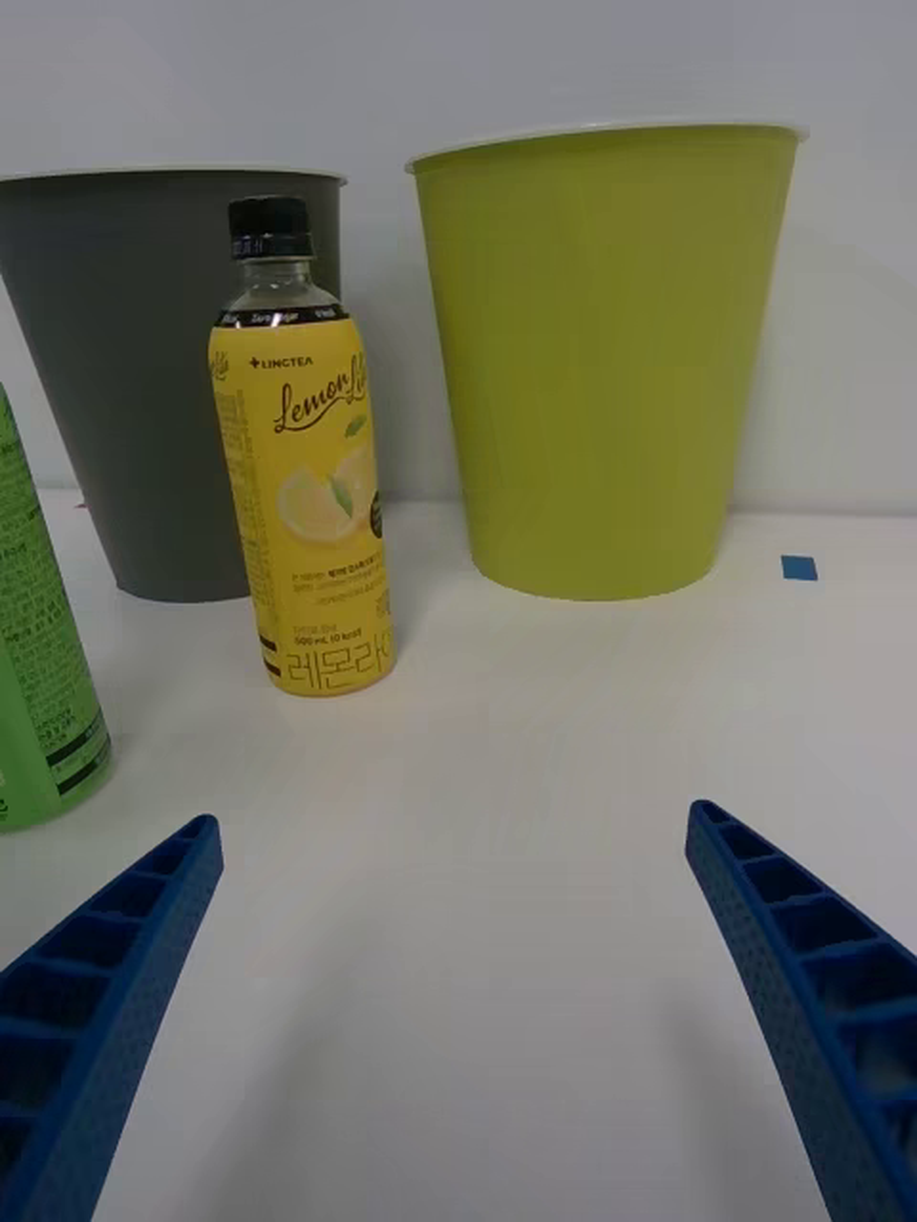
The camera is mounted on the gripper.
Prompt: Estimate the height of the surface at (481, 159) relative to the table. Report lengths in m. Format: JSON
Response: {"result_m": 0.224}

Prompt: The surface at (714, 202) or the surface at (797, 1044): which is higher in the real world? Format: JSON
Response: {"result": "surface at (714, 202)"}

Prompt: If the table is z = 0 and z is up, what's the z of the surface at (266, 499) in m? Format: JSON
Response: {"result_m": 0.098}

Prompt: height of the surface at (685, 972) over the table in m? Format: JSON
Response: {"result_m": 0.000}

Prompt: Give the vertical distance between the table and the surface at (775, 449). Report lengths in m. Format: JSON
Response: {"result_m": 0.046}

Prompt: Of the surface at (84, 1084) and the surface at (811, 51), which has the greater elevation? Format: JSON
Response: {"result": "surface at (811, 51)"}

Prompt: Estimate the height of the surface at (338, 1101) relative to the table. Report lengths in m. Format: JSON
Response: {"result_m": 0.000}

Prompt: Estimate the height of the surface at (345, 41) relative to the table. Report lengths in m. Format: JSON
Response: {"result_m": 0.319}

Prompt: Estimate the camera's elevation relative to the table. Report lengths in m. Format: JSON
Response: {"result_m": 0.185}

